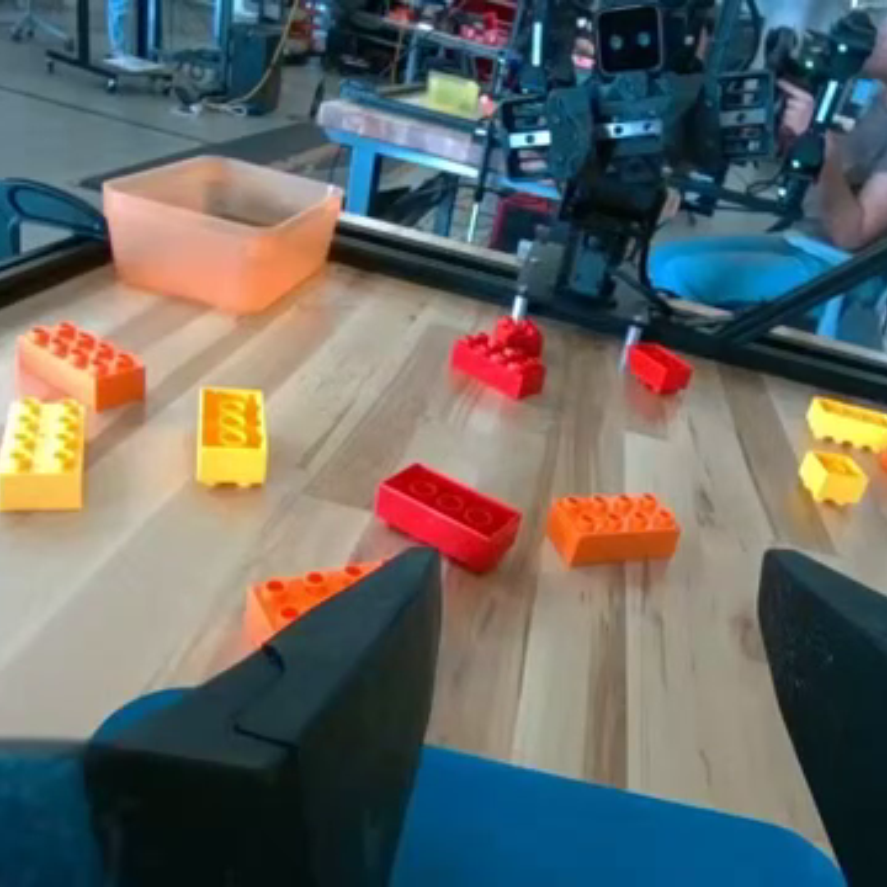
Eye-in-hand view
Estimate the width of the orange two-by-four block at (x=604, y=528): is it below 0.022 meters?
Answer: No.
quick one: does the yellow block at (x=40, y=444) move right or left to get to the orange two-by-four block at (x=604, y=528)?
Answer: Right.
